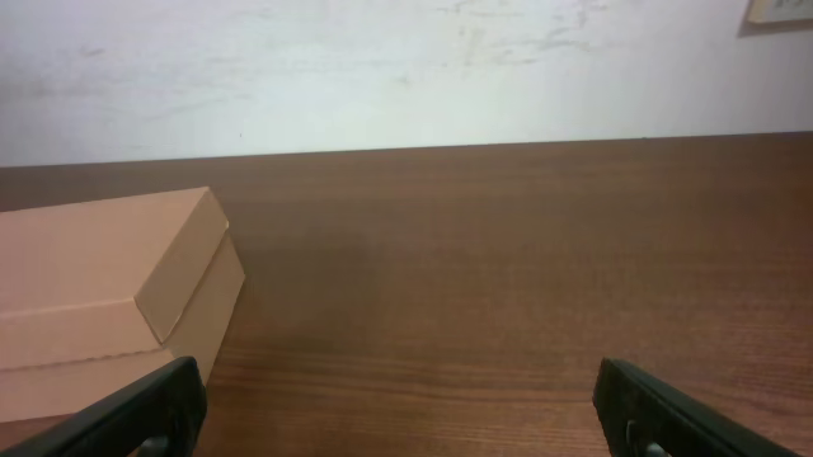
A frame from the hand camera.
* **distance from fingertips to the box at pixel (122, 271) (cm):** 23.3
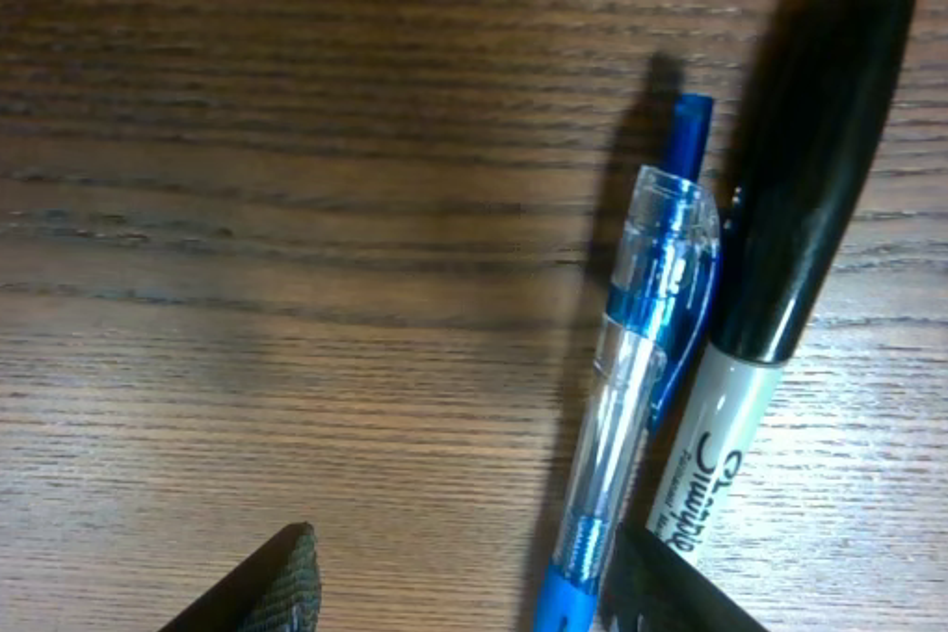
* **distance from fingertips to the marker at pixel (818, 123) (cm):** 7.9
